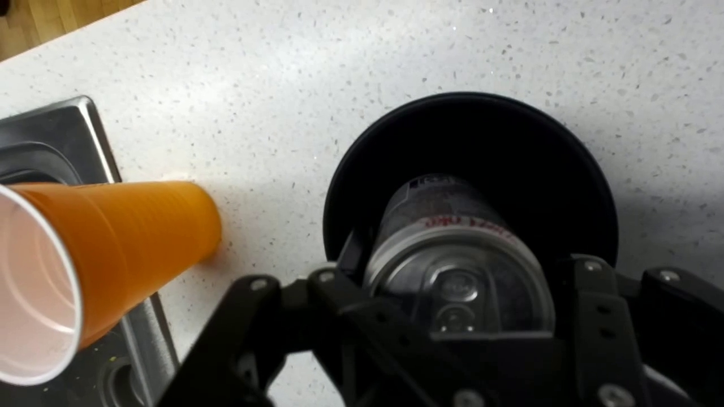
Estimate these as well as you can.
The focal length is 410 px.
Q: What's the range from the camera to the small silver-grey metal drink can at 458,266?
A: Around 115 millimeters
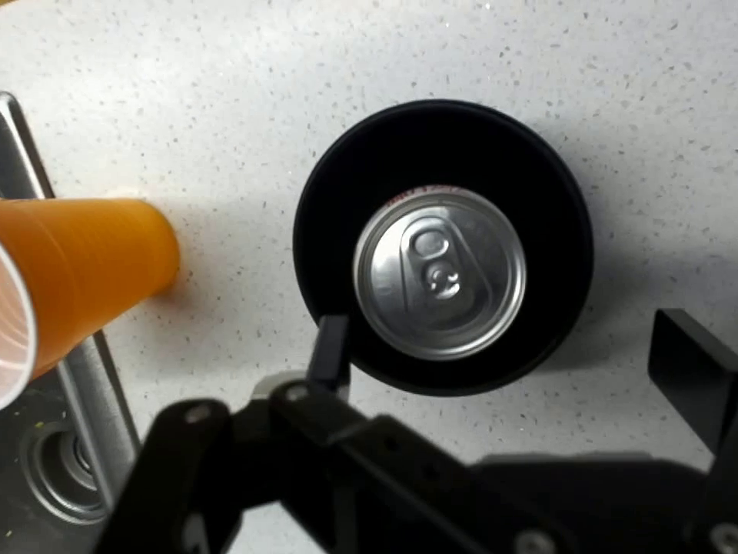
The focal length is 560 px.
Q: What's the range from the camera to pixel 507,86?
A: Around 259 millimeters
